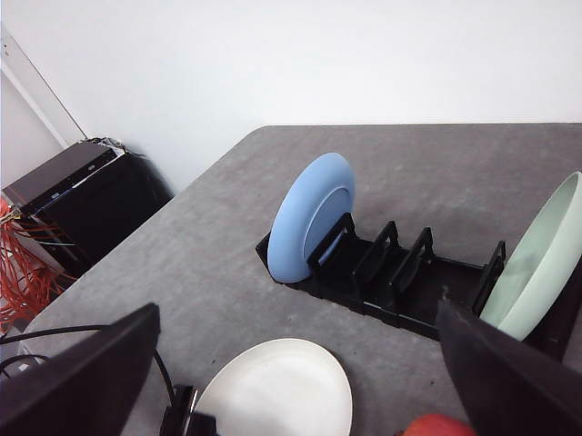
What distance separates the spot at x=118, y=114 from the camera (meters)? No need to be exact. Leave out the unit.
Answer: 1.74
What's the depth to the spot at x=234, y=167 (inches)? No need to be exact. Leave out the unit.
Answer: 42
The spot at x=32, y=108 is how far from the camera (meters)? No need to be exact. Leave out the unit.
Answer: 2.16
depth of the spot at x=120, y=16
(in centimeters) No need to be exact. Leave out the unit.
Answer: 125
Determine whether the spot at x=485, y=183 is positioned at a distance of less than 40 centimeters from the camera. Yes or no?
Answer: No.
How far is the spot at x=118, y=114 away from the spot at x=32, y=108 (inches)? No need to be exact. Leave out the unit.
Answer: 30
